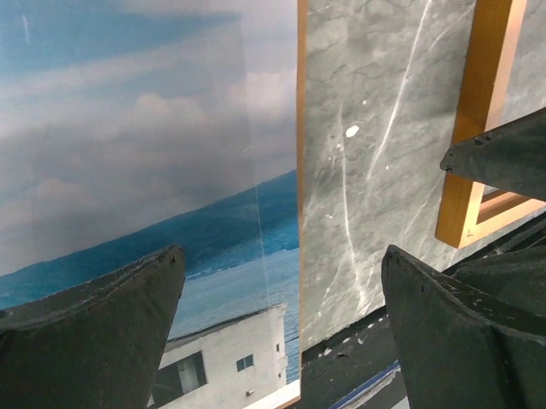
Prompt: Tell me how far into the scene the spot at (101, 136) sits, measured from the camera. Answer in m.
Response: Approximately 0.123 m.

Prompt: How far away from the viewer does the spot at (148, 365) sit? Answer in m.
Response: About 0.120 m.

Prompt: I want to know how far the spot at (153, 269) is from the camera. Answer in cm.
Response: The camera is 12.2 cm from the spot at (153, 269).

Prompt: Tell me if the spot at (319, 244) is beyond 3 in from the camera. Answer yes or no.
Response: yes

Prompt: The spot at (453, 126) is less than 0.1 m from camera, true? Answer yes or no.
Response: no

